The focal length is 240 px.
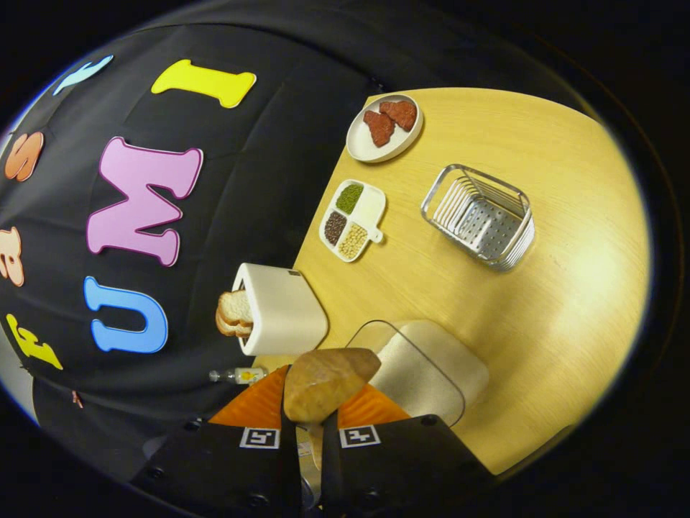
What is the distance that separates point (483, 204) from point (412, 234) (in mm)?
126

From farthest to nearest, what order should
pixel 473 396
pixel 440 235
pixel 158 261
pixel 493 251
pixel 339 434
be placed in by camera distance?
pixel 158 261, pixel 440 235, pixel 493 251, pixel 473 396, pixel 339 434

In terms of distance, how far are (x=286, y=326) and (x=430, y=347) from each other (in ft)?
0.834

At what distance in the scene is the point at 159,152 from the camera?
38.3 centimetres

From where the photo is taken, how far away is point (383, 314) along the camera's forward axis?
0.355 m

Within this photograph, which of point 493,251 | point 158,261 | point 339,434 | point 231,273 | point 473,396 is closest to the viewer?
point 339,434

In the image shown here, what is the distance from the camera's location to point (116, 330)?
1.400ft

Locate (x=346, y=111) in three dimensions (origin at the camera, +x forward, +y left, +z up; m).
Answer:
(0.610, -0.028, 0.545)

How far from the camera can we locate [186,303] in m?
0.562

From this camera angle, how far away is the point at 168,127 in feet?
1.208

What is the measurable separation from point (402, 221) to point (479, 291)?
17.4cm

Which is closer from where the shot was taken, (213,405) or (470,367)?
(470,367)

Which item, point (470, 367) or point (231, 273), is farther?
point (231, 273)

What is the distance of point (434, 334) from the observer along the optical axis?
0.826 ft

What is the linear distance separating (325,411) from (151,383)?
95.2 centimetres

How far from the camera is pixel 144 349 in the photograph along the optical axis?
1.620 feet

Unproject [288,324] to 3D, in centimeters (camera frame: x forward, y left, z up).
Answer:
(39.1, 9.9, -13.5)

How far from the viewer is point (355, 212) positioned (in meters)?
0.432

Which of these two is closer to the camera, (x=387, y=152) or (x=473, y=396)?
(x=473, y=396)

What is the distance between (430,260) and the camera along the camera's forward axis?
1.007 feet

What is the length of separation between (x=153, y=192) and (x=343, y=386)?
637mm

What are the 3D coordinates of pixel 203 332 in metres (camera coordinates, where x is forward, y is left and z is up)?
(0.625, 0.460, -0.281)

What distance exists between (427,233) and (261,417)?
31.3cm
